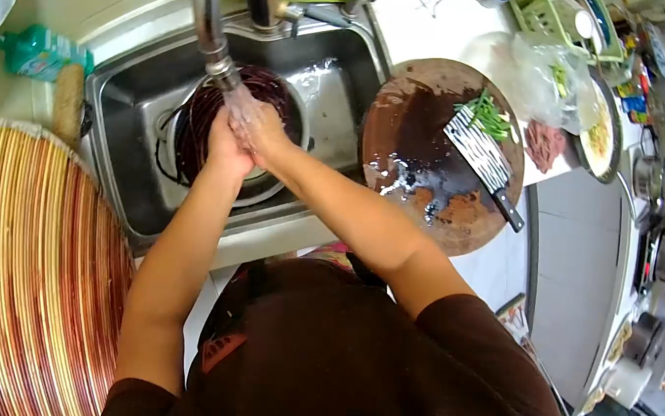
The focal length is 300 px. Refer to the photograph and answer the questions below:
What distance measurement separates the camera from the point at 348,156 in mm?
737

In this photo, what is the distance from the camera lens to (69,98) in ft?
1.18

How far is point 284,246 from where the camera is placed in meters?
0.55

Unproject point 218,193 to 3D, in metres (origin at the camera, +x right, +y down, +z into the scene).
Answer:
(-0.148, -0.020, 0.376)

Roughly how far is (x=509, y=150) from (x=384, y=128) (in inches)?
11.70

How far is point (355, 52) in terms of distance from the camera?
679 mm

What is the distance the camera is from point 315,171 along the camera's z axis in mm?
383

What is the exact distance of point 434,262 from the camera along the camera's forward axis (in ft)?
1.03

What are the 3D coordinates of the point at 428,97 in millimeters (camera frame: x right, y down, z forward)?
(185, -203, 520)

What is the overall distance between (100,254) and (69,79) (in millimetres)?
332

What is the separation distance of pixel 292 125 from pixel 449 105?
1.130 ft

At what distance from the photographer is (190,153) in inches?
23.78

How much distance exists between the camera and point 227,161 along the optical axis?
0.39 m

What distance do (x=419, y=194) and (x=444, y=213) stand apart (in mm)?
68

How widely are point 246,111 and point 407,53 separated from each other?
36.0 centimetres

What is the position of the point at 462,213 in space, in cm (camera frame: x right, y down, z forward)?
(26.0, 1.0, 56.4)

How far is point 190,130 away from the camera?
60.0cm
